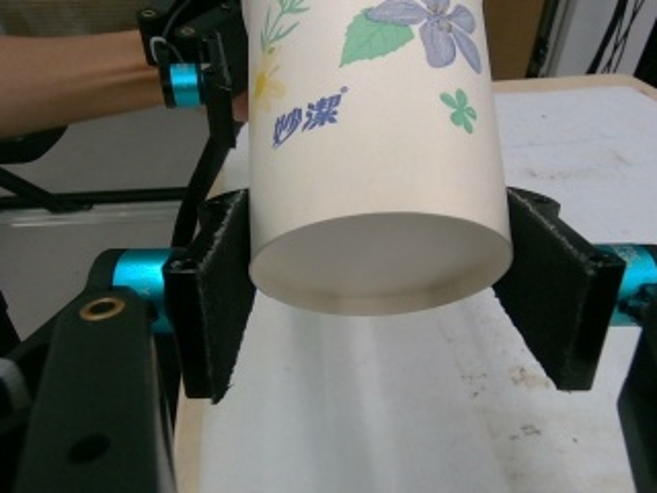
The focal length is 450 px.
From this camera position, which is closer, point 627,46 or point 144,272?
point 144,272

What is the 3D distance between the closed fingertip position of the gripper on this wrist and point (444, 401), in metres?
0.152

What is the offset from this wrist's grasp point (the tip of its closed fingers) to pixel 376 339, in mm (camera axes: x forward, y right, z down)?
(154, 18, 49)

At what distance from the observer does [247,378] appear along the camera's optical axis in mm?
250

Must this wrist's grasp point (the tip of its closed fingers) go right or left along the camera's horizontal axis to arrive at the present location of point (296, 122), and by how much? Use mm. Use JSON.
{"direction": "left", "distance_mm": 17}

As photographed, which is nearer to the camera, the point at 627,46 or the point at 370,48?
the point at 370,48

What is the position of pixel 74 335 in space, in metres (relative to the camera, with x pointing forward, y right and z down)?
(0.065, -0.037, 0.013)

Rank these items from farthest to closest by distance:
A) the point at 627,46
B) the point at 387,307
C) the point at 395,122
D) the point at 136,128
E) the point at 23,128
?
the point at 136,128, the point at 627,46, the point at 23,128, the point at 387,307, the point at 395,122

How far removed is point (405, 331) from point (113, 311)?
8.65 inches

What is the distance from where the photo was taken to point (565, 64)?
1.751 m

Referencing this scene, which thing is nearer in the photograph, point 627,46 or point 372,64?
point 372,64

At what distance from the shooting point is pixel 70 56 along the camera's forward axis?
334mm

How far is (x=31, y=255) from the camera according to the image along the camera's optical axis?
1207 millimetres

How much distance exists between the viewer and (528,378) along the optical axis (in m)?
0.242

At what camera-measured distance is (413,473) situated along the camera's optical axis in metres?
0.207

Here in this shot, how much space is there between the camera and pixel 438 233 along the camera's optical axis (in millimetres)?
82

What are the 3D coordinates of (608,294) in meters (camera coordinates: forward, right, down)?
(0.075, 0.048, 0.008)

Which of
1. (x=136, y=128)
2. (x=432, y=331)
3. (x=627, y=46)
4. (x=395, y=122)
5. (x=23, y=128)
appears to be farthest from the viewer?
(x=136, y=128)

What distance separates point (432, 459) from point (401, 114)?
0.604ft

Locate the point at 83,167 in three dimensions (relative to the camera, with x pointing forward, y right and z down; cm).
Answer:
(152.0, -82.9, -26.8)

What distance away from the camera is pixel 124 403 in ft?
0.180

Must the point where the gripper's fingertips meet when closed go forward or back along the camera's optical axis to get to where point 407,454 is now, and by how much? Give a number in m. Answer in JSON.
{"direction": "forward", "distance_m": 0.101}

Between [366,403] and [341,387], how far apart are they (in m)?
0.016

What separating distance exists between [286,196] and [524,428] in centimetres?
20.1

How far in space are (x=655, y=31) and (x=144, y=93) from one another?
1.361 metres

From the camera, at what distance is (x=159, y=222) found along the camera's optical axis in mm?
1299

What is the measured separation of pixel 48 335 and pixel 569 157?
0.461m
